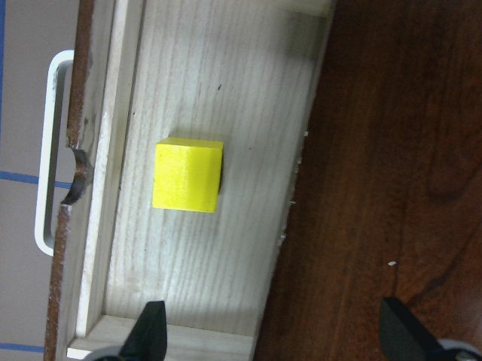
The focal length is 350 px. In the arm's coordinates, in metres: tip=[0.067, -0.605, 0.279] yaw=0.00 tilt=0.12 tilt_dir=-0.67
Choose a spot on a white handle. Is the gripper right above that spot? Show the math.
White handle: at (61, 62)
Spot straight below the gripper: (240, 211)
Error right in the image ≈ -0.132 m
Error up in the image ≈ 0.128 m
Image right, in the arm's axes = (cos(yaw), sin(yaw)) = (cos(0.00), sin(0.00)) = (1.000, 0.000)
Image up, in the arm's axes = (-sin(yaw), cos(yaw)) = (0.000, 1.000)
Move = error right · image right + error up · image up = -0.132 · (1.000, 0.000) + 0.128 · (0.000, 1.000) = (-0.132, 0.128) m
Goal = tip + move = (0.067, -0.605) + (-0.132, 0.128) = (-0.065, -0.477) m
Distance to move = √((-0.132)² + 0.128²) = 0.184 m
Lined up (within 0.02 m)? 0.184 ≥ 0.02, so no
